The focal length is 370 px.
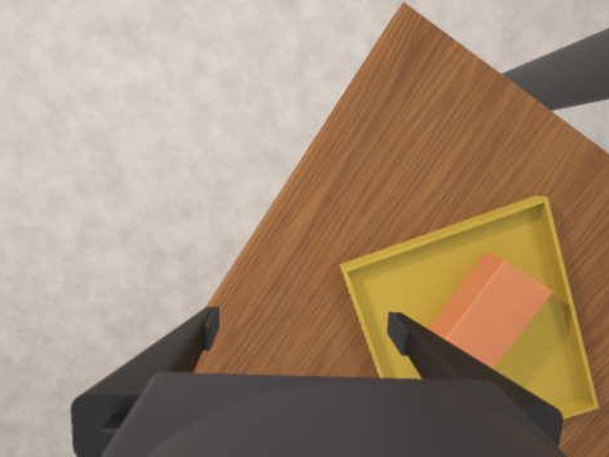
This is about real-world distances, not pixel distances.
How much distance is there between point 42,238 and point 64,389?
0.445 meters

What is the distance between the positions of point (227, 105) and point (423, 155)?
0.770 meters

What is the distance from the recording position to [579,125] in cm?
97.7

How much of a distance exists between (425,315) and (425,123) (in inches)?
5.33

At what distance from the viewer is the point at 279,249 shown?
0.261 meters

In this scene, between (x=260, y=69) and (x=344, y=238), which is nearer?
(x=344, y=238)

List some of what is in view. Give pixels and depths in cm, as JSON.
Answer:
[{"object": "block", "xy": [490, 309], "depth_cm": 24.6}, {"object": "tray", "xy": [442, 271], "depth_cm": 26.7}]

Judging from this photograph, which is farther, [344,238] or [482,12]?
[482,12]

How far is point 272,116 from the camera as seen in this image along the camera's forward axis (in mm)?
935

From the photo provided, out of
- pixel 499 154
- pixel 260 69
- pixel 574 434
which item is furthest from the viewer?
pixel 260 69

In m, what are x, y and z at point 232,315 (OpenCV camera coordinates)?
(-0.053, 0.064, 0.268)

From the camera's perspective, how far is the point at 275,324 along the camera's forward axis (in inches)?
10.66

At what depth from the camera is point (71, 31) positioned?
877 mm

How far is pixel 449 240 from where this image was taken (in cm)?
26.3

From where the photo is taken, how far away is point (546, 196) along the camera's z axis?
264mm

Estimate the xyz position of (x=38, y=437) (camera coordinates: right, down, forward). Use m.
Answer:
(-0.788, 0.619, 1.058)

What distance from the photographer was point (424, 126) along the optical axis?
252 millimetres

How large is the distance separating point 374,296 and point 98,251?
931 millimetres
